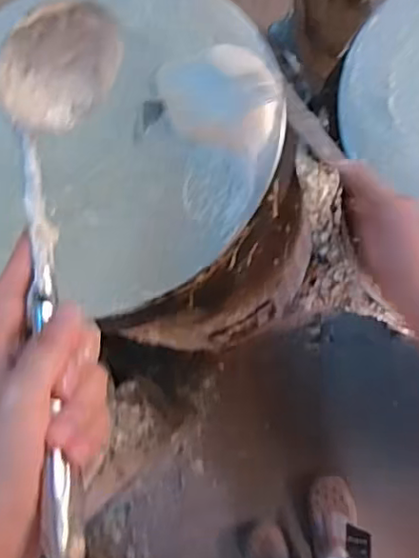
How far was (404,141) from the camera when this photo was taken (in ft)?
1.780

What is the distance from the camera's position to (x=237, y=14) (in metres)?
0.582

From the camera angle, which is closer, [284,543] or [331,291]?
[331,291]

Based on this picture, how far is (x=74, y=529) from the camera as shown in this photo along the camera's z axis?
1.076 ft

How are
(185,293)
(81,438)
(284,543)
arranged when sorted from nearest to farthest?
1. (81,438)
2. (185,293)
3. (284,543)

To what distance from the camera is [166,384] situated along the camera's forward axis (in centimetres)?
135.3

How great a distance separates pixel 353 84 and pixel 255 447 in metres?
0.940

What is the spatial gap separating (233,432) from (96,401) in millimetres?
1042

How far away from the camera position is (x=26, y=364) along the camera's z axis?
32.3cm

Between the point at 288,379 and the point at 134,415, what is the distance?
1.397 ft

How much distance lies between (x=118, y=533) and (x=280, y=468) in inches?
14.13

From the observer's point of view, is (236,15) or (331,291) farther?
(331,291)

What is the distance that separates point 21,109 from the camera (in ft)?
1.275

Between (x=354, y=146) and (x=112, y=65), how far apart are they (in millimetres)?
260

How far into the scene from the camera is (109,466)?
1018 millimetres

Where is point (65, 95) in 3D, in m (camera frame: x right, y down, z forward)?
(-0.099, -0.128, 0.410)

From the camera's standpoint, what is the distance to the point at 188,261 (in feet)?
1.740

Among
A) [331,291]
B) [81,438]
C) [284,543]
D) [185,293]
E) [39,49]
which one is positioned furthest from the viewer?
[284,543]

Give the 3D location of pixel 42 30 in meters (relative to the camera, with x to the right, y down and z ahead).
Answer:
(-0.107, -0.160, 0.375)

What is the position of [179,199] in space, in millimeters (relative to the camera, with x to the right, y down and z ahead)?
(-27, -75, 545)

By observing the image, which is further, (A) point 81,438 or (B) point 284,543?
(B) point 284,543

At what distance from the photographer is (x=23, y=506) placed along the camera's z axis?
0.322 meters

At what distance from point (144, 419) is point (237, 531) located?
432 mm
